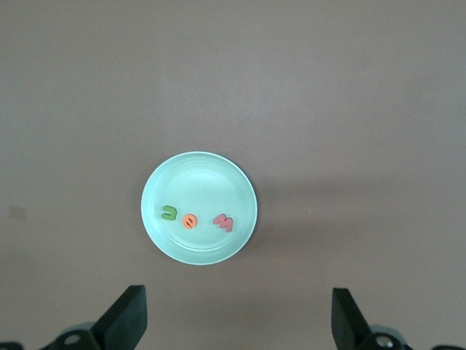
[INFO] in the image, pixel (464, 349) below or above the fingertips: below
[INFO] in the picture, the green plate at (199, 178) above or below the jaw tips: above
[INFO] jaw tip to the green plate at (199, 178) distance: 16.0 inches
